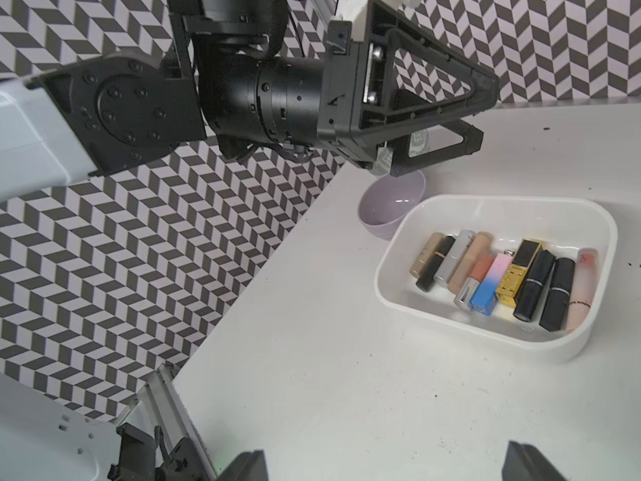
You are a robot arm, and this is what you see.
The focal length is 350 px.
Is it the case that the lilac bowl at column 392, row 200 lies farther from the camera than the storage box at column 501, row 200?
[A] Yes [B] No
A
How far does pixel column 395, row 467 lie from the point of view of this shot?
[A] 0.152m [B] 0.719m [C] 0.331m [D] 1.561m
C
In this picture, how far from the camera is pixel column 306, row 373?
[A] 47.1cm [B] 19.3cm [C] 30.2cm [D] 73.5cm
A
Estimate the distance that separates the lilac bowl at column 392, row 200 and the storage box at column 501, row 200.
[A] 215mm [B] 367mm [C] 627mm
A
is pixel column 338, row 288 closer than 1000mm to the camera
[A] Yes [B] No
A
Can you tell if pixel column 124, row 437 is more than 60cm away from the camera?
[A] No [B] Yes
A
